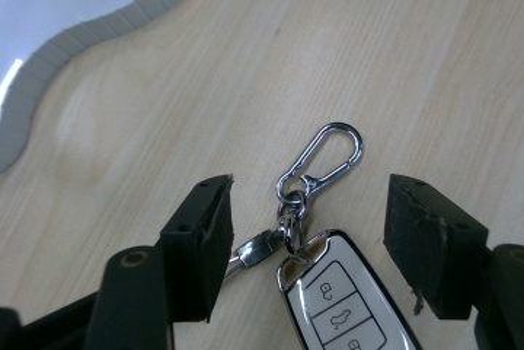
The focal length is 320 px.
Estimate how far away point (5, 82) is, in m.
0.16
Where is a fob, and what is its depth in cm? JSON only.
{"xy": [345, 315], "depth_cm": 11.6}
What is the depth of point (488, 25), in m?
0.14
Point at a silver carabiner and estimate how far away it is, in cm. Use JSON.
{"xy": [313, 184], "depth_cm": 13.8}
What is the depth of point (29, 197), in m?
0.16
